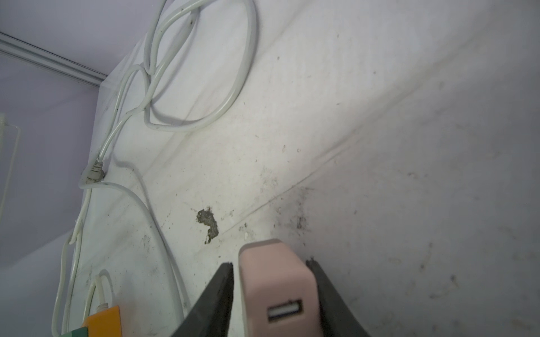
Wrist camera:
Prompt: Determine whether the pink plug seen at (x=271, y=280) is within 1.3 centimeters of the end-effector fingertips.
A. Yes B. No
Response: B

